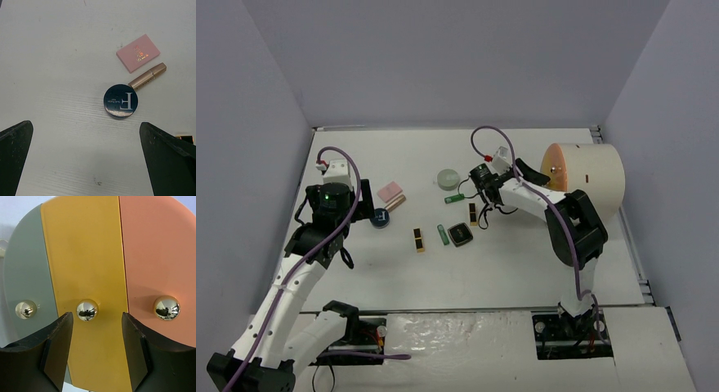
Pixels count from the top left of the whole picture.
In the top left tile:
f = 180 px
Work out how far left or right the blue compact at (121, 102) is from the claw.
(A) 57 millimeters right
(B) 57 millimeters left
A

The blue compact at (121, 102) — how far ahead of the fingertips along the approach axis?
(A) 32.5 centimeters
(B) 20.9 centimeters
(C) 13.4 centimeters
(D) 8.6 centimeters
C

